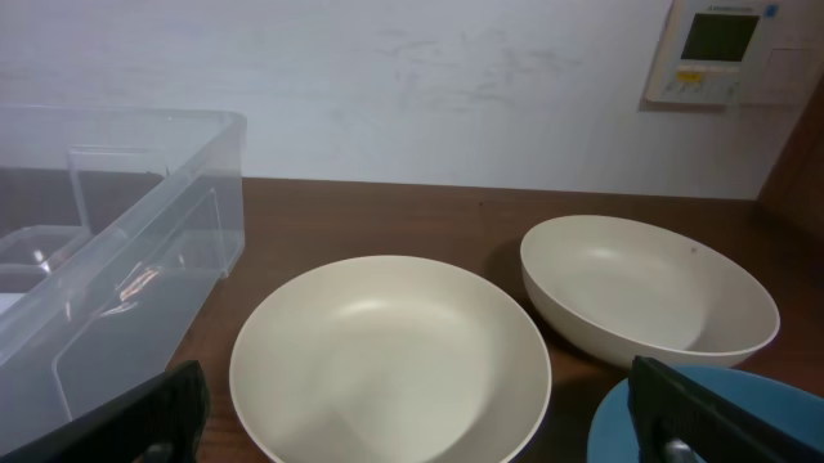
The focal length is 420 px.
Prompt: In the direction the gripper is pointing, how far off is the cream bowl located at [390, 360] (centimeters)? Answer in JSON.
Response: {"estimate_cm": 18.0}

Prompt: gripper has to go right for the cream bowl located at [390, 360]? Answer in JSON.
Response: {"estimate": false}

